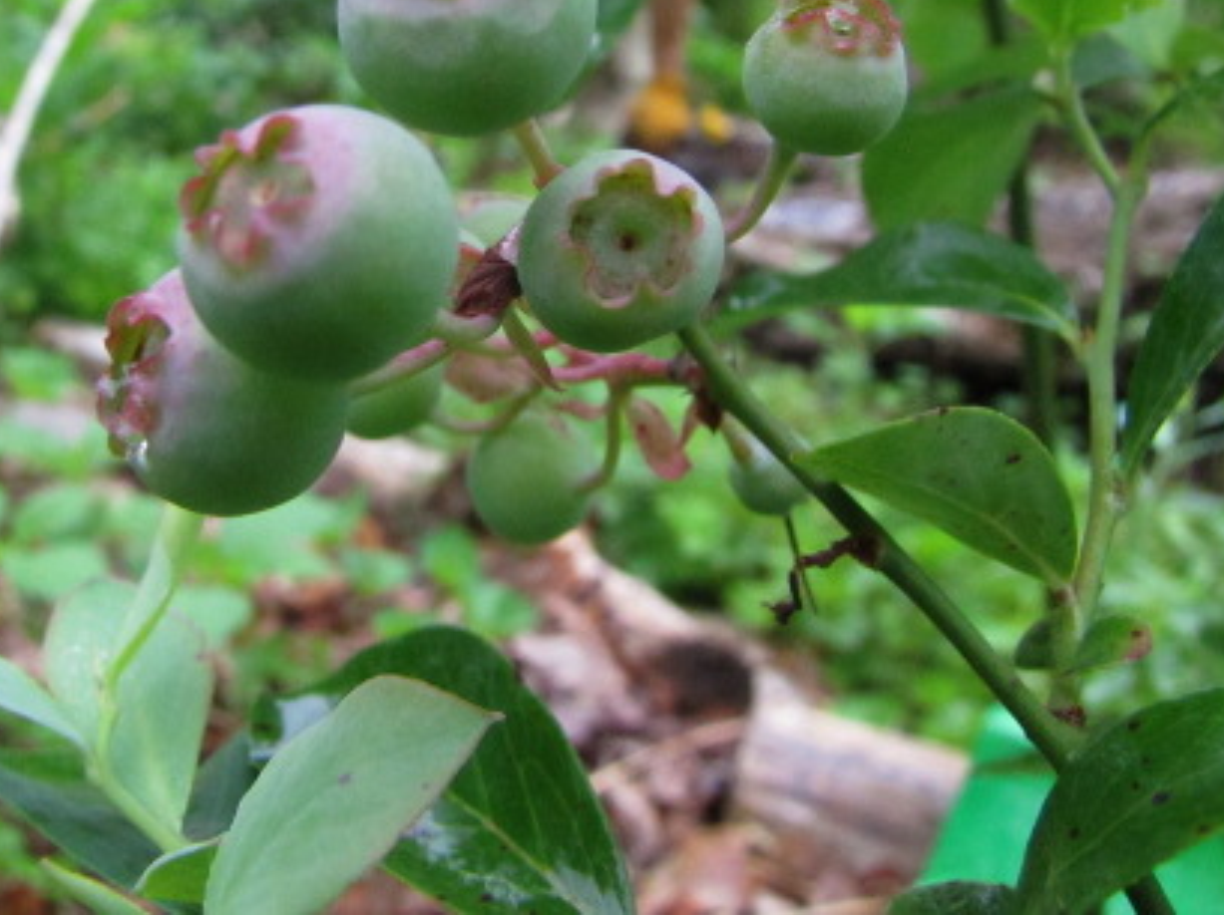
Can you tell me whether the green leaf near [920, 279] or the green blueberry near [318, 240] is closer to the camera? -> The green blueberry
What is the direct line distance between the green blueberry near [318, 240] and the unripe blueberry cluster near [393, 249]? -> Approx. 3 mm
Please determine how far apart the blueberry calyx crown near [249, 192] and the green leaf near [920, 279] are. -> Approx. 55 mm
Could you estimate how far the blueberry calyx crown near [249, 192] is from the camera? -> Approx. 83 mm
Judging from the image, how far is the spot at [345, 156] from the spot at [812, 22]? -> Approx. 28 mm
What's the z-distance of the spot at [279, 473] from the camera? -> Approx. 91 mm
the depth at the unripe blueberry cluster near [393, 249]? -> Approx. 83 mm
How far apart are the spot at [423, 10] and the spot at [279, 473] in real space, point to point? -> Approx. 20 mm
